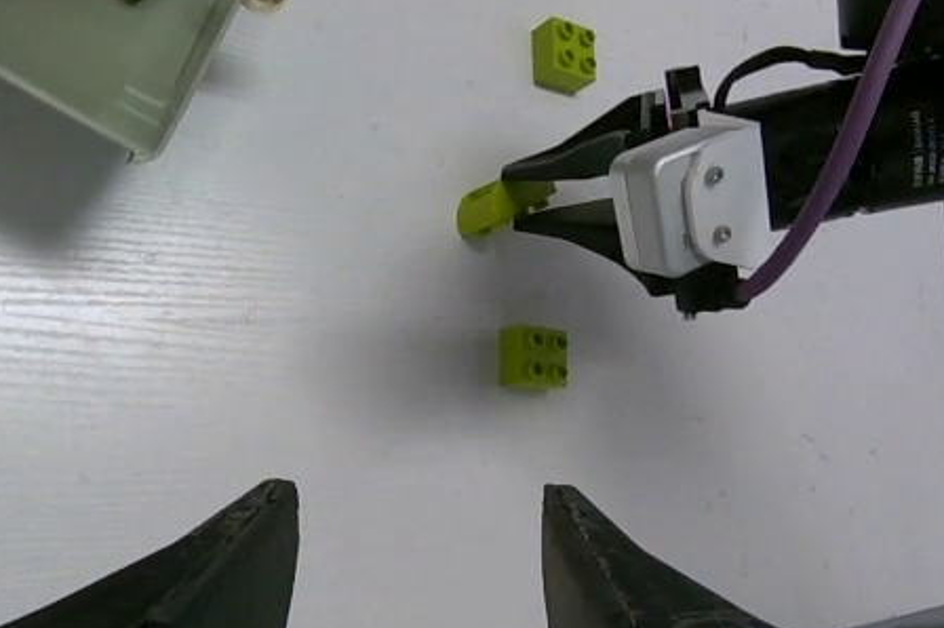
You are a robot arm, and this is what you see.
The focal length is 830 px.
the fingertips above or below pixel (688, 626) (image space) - above
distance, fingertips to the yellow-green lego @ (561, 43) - 40 cm
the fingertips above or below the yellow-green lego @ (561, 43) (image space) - below
